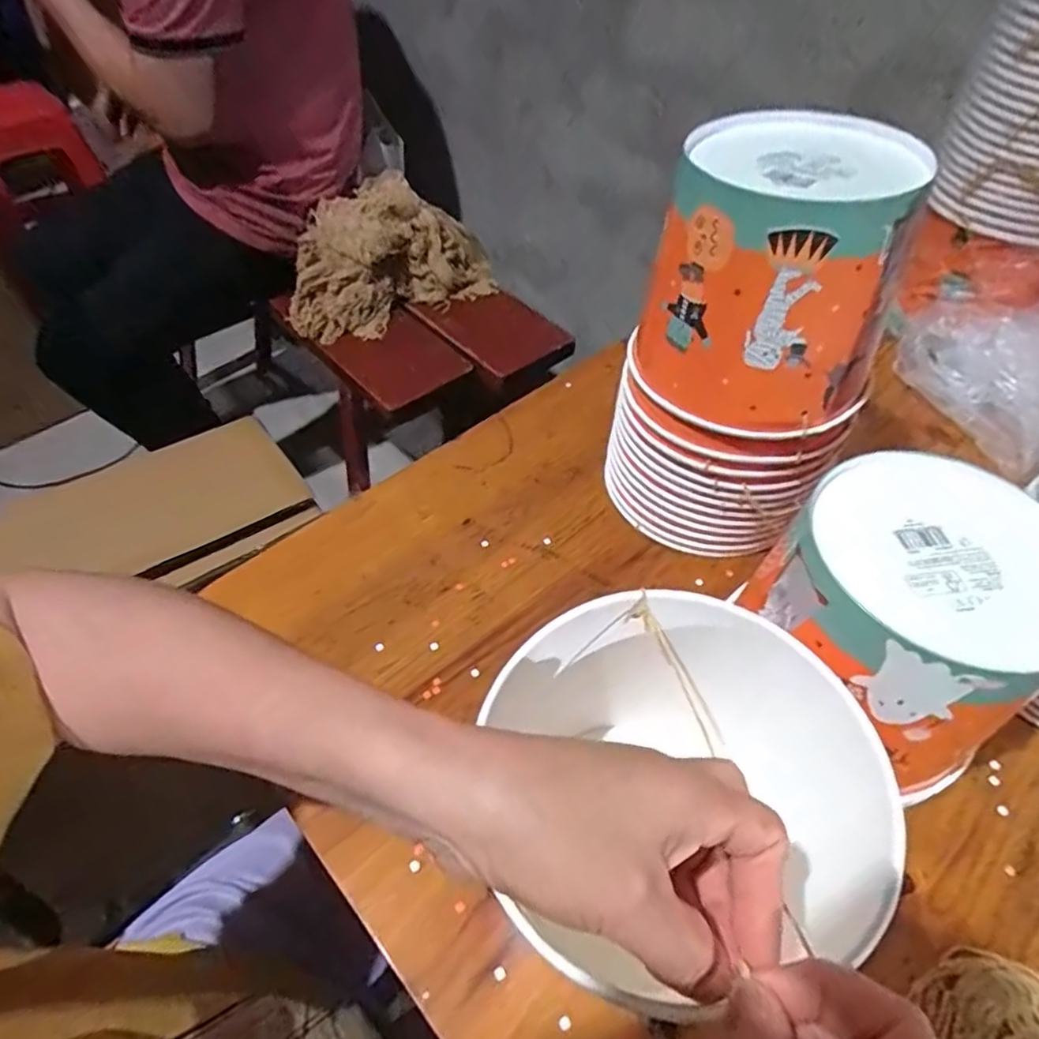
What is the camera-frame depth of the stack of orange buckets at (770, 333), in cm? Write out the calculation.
Opposite edges: (824, 112), (690, 553)
Physical size across the view ≈ 31.3 cm
Size in pixels = √((824 - 690)² + (553 - 112)²) = 461 px
Focal length ≈ 630 px
Depth = focal length · physical size / size in pixels = 630 · 31.3 / 461 = 42.8 cm
